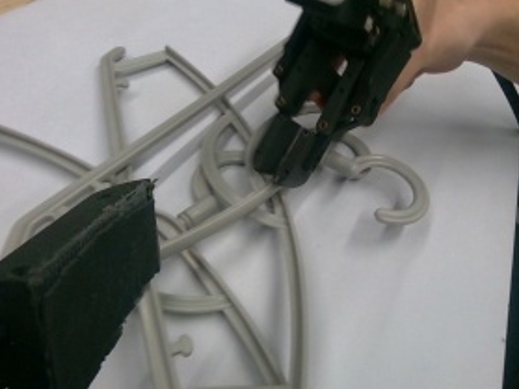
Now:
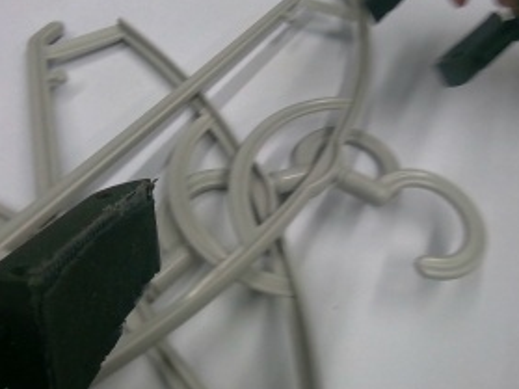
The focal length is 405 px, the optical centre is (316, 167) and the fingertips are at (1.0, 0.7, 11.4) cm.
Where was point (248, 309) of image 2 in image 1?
[257, 240]
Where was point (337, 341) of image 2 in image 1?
[320, 265]
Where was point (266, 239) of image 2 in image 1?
[271, 191]
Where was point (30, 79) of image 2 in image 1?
[103, 84]
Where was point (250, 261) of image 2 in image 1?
[256, 204]
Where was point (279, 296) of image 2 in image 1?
[279, 229]
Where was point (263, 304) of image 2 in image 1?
[268, 236]
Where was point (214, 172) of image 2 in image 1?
[235, 152]
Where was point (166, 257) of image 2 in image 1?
[200, 201]
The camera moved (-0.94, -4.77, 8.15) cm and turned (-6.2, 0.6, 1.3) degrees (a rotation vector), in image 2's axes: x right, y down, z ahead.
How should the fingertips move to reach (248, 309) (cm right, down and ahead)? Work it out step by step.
Same point in image 1: (257, 240)
Lens distortion: small
Without the rotation = (257, 240) rotated by (6.2, -0.6, -1.3) degrees = (255, 197)
Disparity in y = 197 - 309 = -112 px
Pixels from centre = 197 - 167 = 30 px
Depth = (focal length * move down - pixels from centre * move ahead) / disparity = (405 * (-4.77) - 30 * 8.15) / (-112) = (-1931.85 - 244.5) / (-112) = -2176.35 / (-112) = 19.4 cm
Right of the camera = (x - centre x) * depth / focal length = (248 - 316) * 19.4 / 405 = -3.3 cm
Down from the camera = (y - centre y) * depth / focal length = (309 - 167) * 19.4 / 405 = 6.8 cm
Offset = (right, down, depth) - fingertips = (-3.3, 6.8, 19.4) - (1.0, 0.7, 11.4) = (-4.3, 6.1, 8.0) cm
Is that point where the fingertips would close? no
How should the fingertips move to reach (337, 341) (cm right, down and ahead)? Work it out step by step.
Same point in image 1: (320, 265)
Lens distortion: small
Without the rotation = (320, 265) rotated by (6.2, -0.6, -1.3) degrees = (317, 220)
Disparity in y = 220 - 341 = -121 px
Pixels from centre = 220 - 167 = 53 px
Depth = (focal length * move down - pixels from centre * move ahead) / disparity = (405 * (-4.77) - 53 * 8.15) / (-121) = (-1931.85 - 431.95) / (-121) = -2363.8 / (-121) = 19.5 cm
Right of the camera = (x - centre x) * depth / focal length = (337 - 316) * 19.5 / 405 = 1.0 cm
Down from the camera = (y - centre y) * depth / focal length = (341 - 167) * 19.5 / 405 = 8.4 cm
Offset = (right, down, depth) - fingertips = (1.0, 8.4, 19.5) - (1.0, 0.7, 11.4) = (0.0, 7.7, 8.1) cm
Is that point where the fingertips would close? no
